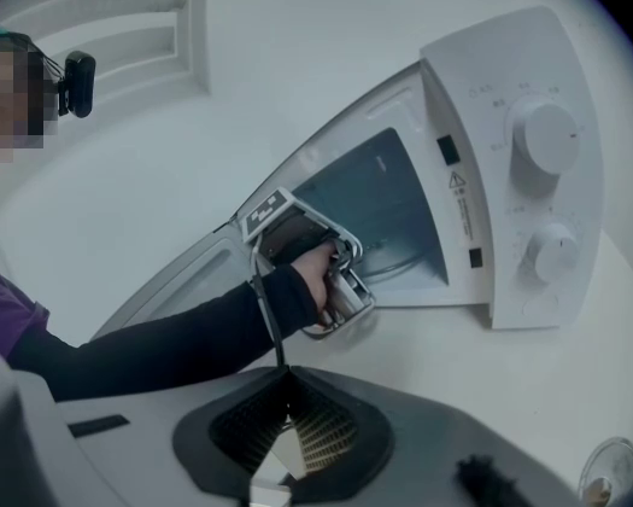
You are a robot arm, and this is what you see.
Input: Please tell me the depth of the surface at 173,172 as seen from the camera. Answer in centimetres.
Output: It's 46.0 cm away.
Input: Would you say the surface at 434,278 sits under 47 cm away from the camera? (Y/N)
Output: Y
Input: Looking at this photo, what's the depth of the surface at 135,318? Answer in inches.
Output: It's roughly 6.8 in from the lens.
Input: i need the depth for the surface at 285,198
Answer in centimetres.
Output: The depth is 16.8 cm.
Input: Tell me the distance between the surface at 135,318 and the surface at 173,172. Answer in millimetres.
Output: Close to 499 mm.
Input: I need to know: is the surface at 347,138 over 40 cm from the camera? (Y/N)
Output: N
